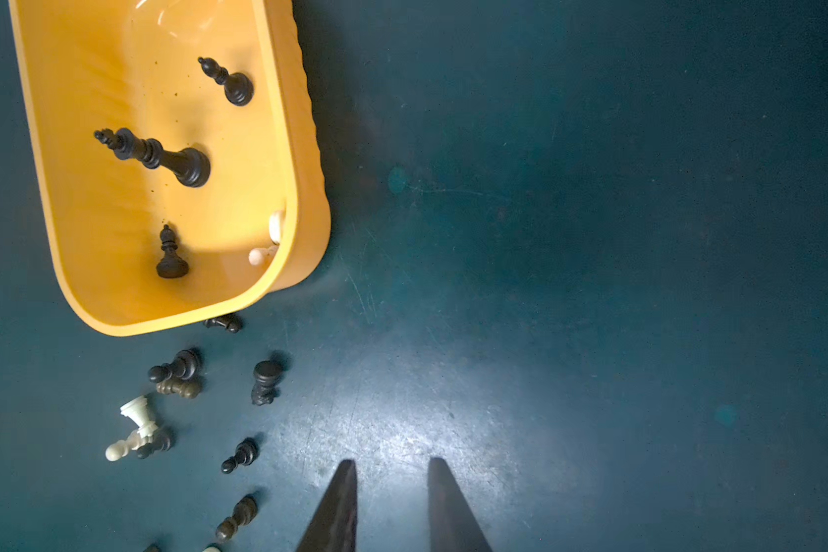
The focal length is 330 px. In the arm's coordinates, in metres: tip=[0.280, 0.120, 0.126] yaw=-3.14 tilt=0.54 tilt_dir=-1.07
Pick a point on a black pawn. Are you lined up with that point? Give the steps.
Black pawn: at (238, 87)
Spot straight below the gripper: (434, 380)
Gap right in the image ≈ -0.131 m
Gap up in the image ≈ 0.180 m
Image right, in the arm's axes = (cos(yaw), sin(yaw)) = (cos(-3.14), sin(-3.14)) = (-1.000, -0.002)
Image up, in the arm's axes = (-sin(yaw), cos(yaw)) = (0.002, -1.000)
Move = gap right * image right + gap up * image up = -0.131 * (-1.000, -0.002) + 0.180 * (0.002, -1.000) = (0.131, -0.180) m
Target = tip + move = (0.280, 0.120) + (0.131, -0.180) = (0.411, -0.060) m
Distance to move = sqrt(0.131^2 + (-0.180)^2) = 0.223 m
Lined up (within 0.02 m)? 0.223 >= 0.02, so no
